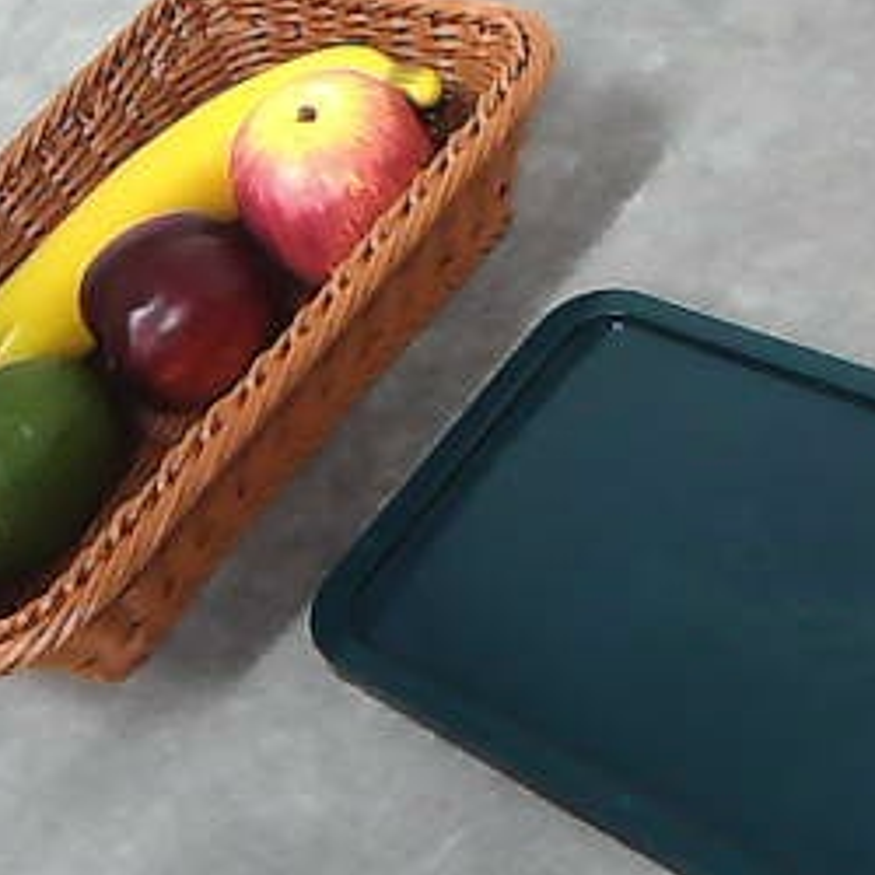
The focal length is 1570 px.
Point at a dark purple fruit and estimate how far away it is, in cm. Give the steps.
Pixel: (173, 302)
Endpoints: (116, 369), (250, 235)
Span in pixels = √((250 − 116)² + (369 − 235)²) = 190 px
Physical span ≈ 6.3 cm
Depth = focal length × physical span / span in pixels = 1570 × 6.3 / 190 = 52.1 cm
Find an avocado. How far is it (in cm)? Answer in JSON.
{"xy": [12, 474], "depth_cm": 49.2}
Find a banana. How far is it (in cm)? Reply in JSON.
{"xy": [131, 215], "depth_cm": 56.2}
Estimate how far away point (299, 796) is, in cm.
45.5
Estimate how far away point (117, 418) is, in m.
0.533
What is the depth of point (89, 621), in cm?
44.4
